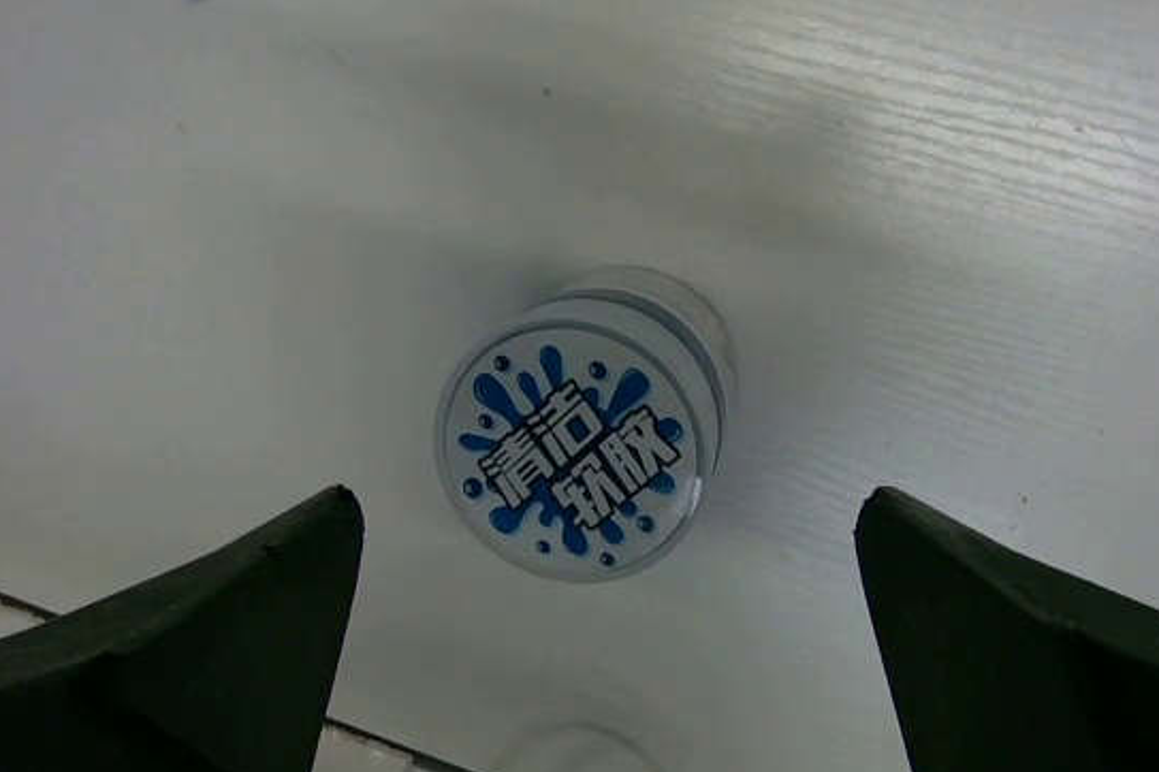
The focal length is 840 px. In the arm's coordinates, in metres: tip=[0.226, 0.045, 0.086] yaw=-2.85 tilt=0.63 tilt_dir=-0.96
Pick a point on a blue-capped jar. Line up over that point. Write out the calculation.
Blue-capped jar: at (581, 421)
Where the gripper would land: (645, 443)
Error right in the image ≈ -0.014 m
Error up in the image ≈ 0.004 m
Image right, in the arm's axes = (cos(yaw), sin(yaw)) = (cos(-2.85), sin(-2.85)) = (-0.958, -0.287)
Image up, in the arm's axes = (-sin(yaw), cos(yaw)) = (0.287, -0.958)
Move = error right × image right + error up × image up = -0.014 × (-0.958, -0.287) + 0.004 × (0.287, -0.958) = (0.015, 0.000) m
Goal = tip + move = (0.226, 0.045) + (0.015, 0.000) = (0.241, 0.045) m
Length of the move = √(0.015² + 0.000²) = 0.015 m
Already lined up (within 0.02 m)? 0.015 < 0.02, so yes
